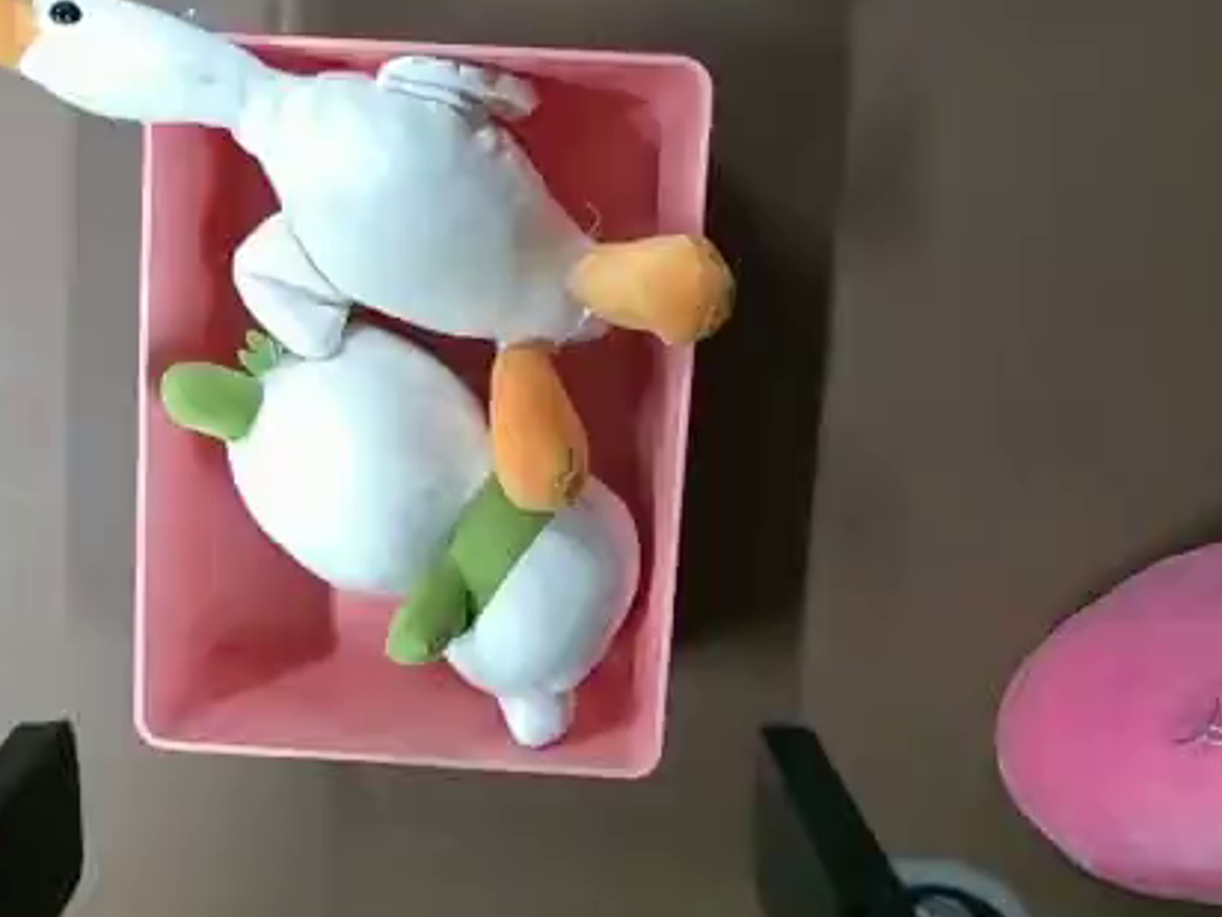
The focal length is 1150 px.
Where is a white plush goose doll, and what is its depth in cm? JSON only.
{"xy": [419, 218], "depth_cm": 48.8}
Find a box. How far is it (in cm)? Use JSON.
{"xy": [256, 657], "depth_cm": 59.8}
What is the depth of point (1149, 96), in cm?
57.2
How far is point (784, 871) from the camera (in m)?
0.122
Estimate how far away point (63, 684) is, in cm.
63.1
